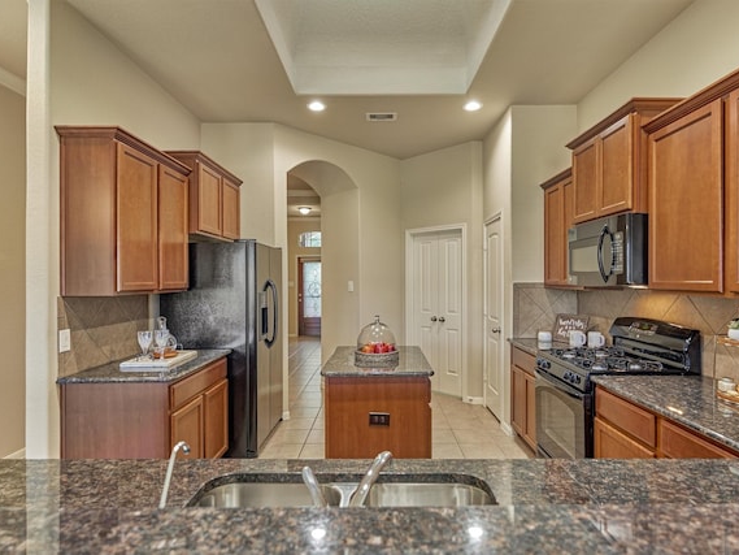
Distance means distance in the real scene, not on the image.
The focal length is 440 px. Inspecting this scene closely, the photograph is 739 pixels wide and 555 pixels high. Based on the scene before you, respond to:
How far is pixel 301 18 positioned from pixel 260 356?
263 centimetres

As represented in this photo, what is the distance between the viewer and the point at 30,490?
0.93 metres

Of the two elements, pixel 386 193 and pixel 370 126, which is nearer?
pixel 370 126

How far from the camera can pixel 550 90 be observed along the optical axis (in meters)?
3.66

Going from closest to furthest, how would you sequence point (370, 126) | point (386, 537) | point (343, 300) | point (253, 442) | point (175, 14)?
point (386, 537) < point (175, 14) < point (253, 442) < point (370, 126) < point (343, 300)

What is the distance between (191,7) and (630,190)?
2782 mm

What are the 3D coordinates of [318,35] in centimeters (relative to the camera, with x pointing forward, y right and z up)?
(348, -40, 192)

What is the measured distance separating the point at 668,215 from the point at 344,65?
2.73 m

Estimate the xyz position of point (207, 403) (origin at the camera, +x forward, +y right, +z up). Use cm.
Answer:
(304, -111, -87)

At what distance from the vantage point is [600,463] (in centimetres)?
113

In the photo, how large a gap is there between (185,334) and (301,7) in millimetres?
2591

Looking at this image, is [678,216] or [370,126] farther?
[370,126]

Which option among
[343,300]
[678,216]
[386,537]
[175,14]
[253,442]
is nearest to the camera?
[386,537]

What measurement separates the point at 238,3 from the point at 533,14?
70.0 inches

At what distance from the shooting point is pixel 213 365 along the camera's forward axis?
3165mm

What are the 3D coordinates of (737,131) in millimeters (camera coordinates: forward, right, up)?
(1827, 1562, 618)

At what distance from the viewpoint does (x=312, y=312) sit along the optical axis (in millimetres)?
10878

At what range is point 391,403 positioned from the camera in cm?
271

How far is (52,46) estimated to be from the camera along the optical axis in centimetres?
244

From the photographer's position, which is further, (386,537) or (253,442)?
(253,442)

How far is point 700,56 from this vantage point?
2521mm

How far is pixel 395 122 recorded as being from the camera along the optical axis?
443cm

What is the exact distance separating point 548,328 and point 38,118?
391 cm
